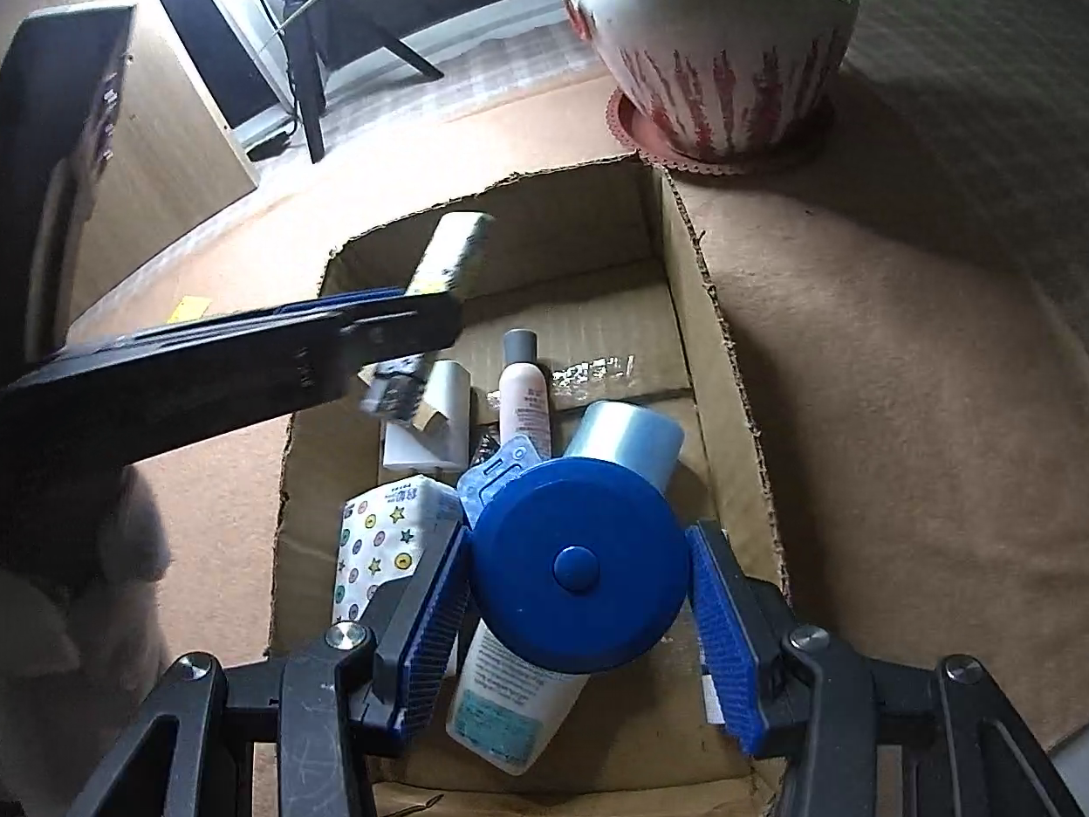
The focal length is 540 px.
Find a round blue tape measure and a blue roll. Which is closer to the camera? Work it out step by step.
Round blue tape measure: pixel (578, 570), depth: about 10.5 cm
Blue roll: pixel (629, 440), depth: about 19.5 cm
Comparison: 10.5 < 19.5
Closer to the camera: round blue tape measure
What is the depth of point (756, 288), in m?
0.25
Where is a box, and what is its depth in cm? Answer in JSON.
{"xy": [695, 277], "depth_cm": 19.3}
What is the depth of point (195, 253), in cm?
41.9
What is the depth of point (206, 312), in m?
0.36
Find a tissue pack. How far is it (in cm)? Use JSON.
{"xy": [386, 538], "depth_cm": 18.6}
